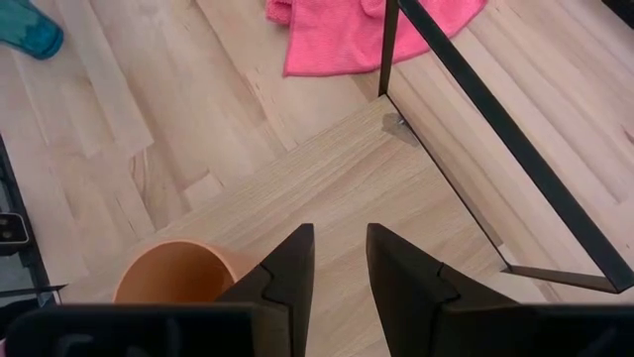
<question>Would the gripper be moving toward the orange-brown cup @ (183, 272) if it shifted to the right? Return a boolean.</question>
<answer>False</answer>
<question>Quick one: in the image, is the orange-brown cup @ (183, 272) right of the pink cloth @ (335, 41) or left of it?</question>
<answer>Left</answer>
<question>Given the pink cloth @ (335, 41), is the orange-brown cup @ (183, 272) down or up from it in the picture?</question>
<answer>Down</answer>
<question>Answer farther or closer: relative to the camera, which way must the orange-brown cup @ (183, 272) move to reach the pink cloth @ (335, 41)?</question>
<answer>Farther</answer>
